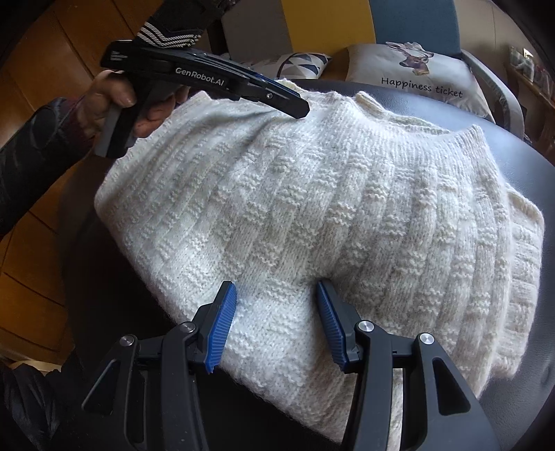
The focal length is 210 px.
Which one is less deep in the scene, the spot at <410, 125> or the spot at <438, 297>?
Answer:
spot at <438, 297>
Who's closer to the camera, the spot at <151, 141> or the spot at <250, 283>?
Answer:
spot at <250, 283>
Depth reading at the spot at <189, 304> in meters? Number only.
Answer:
0.116
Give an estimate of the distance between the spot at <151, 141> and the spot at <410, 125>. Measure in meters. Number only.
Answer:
0.301
